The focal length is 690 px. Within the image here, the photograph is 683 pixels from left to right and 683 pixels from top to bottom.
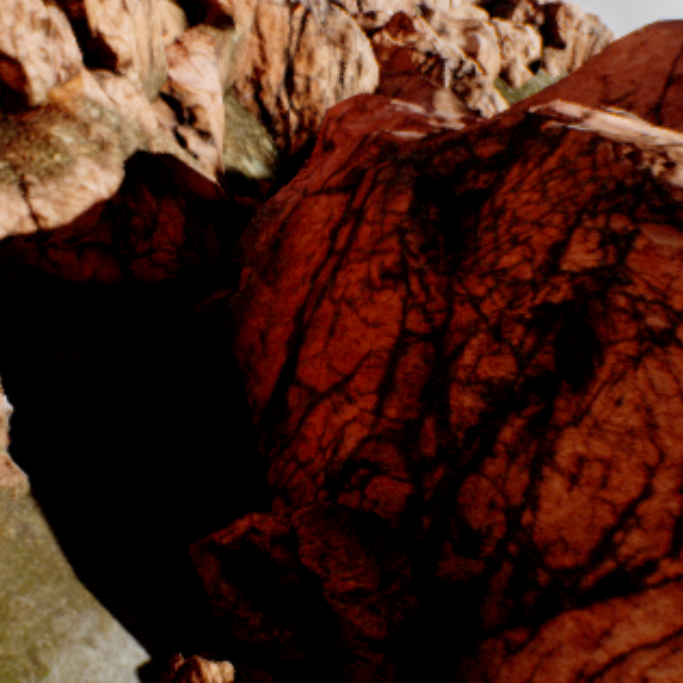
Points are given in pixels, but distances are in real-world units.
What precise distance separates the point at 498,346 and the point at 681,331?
10.9 ft

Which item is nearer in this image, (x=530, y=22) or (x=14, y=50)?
(x=14, y=50)

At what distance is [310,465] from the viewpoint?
54.7ft

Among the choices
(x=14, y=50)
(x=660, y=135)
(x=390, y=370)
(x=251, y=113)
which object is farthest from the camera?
(x=251, y=113)

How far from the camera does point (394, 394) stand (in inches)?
628

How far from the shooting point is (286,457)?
57.5 feet

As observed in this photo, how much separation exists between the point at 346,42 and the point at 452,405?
31.3m

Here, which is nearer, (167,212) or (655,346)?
(655,346)

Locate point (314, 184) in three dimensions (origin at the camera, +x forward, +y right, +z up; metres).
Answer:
(23.38, -1.03, 5.33)

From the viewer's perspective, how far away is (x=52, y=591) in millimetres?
12188

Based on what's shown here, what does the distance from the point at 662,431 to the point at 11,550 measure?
1249cm

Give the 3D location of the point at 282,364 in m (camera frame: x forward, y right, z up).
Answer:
(19.27, -1.75, -0.61)

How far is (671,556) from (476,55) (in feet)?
179

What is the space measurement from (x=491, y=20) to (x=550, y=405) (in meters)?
62.4

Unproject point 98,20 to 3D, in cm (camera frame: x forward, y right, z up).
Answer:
(2296, -844, 1107)

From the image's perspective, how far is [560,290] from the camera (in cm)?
1454

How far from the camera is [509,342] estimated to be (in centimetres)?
1472

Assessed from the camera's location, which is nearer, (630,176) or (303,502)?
(630,176)

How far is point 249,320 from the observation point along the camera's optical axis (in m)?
21.8

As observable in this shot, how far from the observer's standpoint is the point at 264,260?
22.0 meters

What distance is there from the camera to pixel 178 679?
38.7 ft

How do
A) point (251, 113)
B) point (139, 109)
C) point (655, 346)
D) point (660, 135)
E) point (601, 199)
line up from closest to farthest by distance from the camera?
point (655, 346)
point (601, 199)
point (660, 135)
point (139, 109)
point (251, 113)

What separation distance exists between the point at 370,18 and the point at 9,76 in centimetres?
3533
